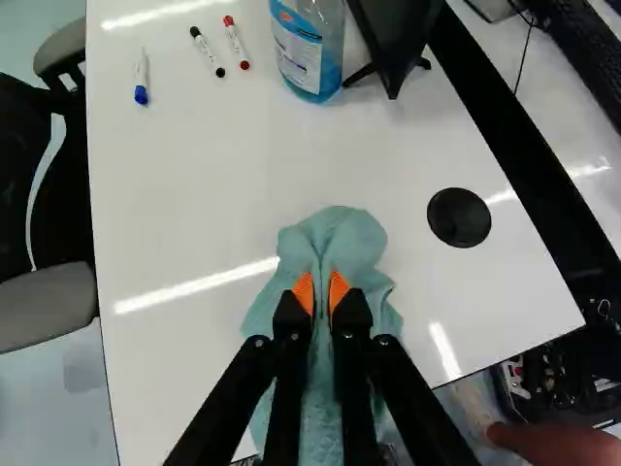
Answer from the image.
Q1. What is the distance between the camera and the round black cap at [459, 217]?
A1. I'd estimate 32.5 centimetres.

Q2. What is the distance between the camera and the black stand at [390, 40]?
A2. I'd estimate 29.0 centimetres.

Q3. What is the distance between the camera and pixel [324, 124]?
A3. I'd estimate 36.7 centimetres.

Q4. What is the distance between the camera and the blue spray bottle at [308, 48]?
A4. I'd estimate 29.5 centimetres.

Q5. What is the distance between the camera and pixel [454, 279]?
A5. I'd estimate 30.7 centimetres.

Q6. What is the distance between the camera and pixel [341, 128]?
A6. I'd estimate 36.5 centimetres.

